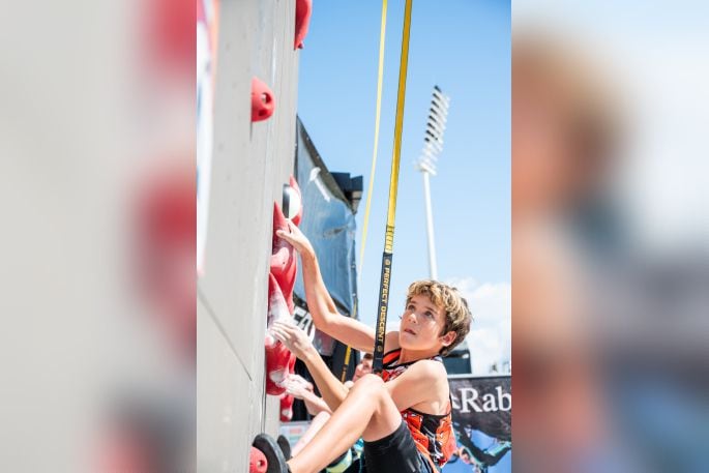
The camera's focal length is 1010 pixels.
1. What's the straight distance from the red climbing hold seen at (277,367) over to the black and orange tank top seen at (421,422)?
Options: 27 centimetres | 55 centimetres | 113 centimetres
55 centimetres
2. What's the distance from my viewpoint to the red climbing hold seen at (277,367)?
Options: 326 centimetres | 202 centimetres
326 centimetres
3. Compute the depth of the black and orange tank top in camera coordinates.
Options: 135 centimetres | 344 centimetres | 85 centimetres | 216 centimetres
344 centimetres
